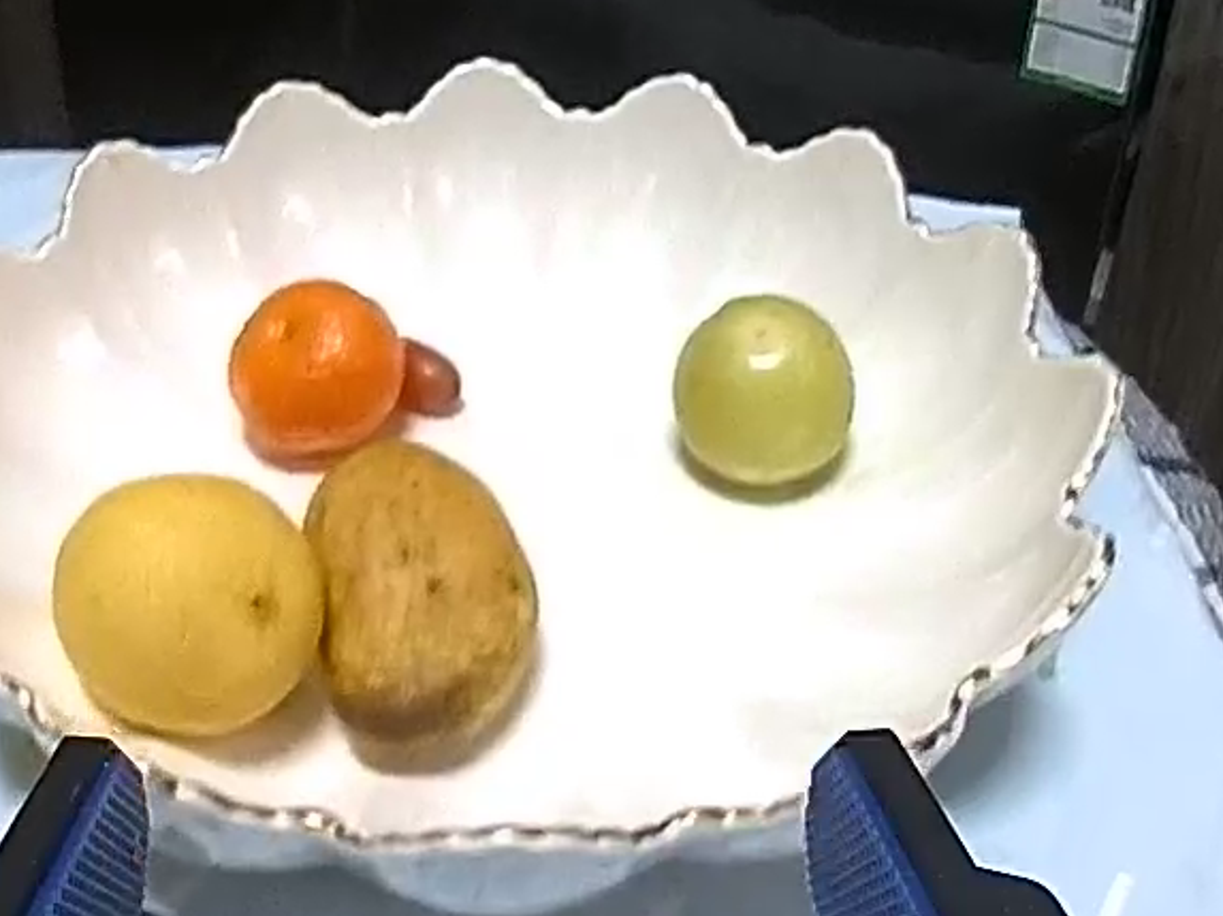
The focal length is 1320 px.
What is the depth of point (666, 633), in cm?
30.0
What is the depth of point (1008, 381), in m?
0.302
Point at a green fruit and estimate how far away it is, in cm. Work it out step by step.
Pixel: (769, 389)
Edges: (763, 295), (763, 487)
Span in pixels = 487 - 295 = 192 px
Real span ≈ 4.8 cm
Depth = focal length * real span / span in pixels = 1320 * 4.8 / 192 = 33.0 cm
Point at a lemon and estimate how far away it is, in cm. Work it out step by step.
Pixel: (188, 592)
Edges: (52, 606), (323, 606)
Span in pixels = 323 - 52 = 271 px
Real span ≈ 5.4 cm
Depth = focal length * real span / span in pixels = 1320 * 5.4 / 271 = 26.3 cm
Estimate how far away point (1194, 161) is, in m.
0.455
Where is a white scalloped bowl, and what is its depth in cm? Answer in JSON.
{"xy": [709, 639], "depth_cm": 29.8}
